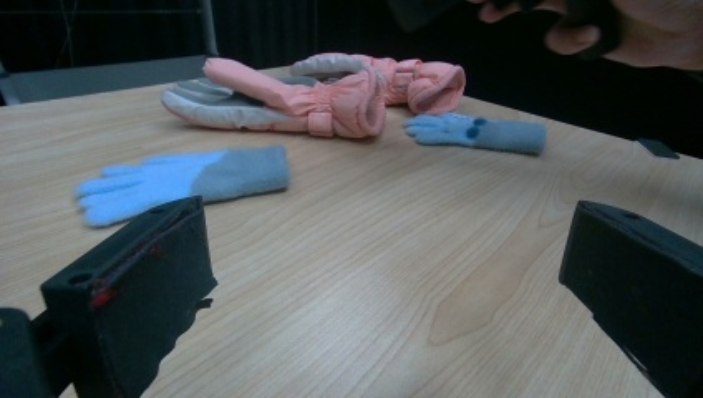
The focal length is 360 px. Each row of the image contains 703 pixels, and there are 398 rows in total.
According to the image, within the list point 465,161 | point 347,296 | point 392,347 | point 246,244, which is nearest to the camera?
point 392,347

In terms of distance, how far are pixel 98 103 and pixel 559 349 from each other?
474mm

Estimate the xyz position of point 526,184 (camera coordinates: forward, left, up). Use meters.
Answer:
(0.284, -0.138, 0.012)

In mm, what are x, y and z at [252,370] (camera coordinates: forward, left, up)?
(140, 38, -67)

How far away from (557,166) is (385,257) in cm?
21.0

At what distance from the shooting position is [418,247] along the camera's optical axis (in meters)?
0.210

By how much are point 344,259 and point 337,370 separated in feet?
0.217

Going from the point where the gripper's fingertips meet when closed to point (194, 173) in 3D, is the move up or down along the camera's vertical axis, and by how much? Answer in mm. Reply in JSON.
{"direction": "up", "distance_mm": 26}

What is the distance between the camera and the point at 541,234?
0.228 m

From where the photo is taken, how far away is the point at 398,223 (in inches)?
9.07

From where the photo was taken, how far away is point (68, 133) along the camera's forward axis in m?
0.322

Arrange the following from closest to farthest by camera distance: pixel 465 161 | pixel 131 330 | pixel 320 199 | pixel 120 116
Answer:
pixel 131 330 < pixel 320 199 < pixel 465 161 < pixel 120 116

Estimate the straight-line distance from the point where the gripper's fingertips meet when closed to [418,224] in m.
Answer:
0.122

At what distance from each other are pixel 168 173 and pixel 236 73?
4.88 inches

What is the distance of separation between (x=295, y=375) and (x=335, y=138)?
241mm

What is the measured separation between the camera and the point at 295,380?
13.7cm

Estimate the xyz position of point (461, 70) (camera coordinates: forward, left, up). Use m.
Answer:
(0.422, -0.129, 0.152)

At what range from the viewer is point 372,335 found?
156mm

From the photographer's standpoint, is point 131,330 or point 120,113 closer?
point 131,330

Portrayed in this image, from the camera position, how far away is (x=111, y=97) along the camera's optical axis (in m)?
0.417

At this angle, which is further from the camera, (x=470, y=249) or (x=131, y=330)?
(x=470, y=249)

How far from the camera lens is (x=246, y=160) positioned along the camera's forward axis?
0.261 metres

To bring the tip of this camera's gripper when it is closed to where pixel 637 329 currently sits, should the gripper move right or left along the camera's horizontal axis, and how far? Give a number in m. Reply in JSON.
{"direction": "right", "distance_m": 0.045}

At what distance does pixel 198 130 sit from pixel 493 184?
0.272 metres

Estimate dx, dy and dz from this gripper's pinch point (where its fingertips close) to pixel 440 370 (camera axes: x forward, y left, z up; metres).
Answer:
(0.030, -0.026, -0.061)

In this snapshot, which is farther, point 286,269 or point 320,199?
point 320,199

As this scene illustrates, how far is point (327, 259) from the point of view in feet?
0.647
